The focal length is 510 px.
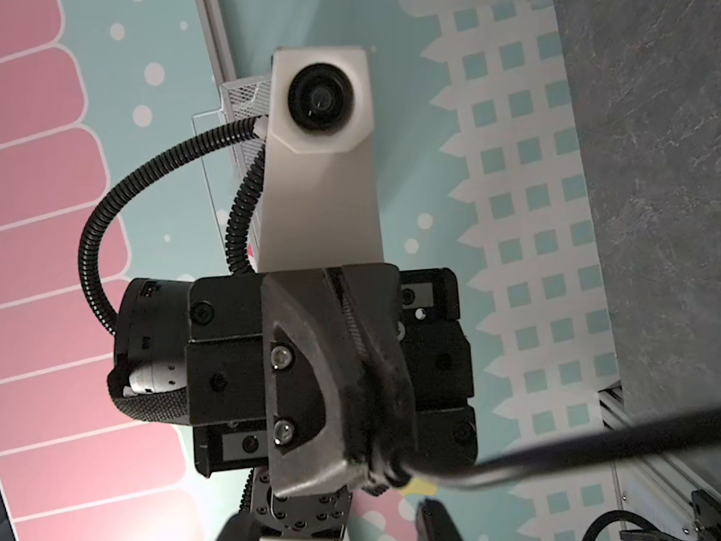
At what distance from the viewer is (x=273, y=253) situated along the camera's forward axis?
0.183 meters

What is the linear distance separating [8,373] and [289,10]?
0.660m

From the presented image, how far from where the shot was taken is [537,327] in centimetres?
74.2

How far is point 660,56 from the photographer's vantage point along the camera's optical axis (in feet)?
1.452

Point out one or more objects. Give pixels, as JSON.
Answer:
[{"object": "black charging cable", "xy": [717, 421]}]

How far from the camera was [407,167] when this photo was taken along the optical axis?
0.708 meters

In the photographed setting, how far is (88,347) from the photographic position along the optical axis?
2.450 feet

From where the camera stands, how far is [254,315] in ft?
0.594

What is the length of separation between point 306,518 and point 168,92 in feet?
1.935

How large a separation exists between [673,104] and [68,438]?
879 millimetres

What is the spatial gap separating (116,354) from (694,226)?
464 mm

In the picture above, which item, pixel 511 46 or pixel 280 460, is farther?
pixel 511 46

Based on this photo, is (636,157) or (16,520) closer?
(636,157)

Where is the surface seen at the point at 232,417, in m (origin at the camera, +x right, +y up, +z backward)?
(-0.047, -0.049, -0.179)

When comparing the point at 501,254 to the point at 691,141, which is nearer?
the point at 691,141

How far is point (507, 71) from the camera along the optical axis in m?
0.690

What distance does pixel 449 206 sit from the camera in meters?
0.716

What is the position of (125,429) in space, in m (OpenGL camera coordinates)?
(-0.367, -0.230, -0.766)
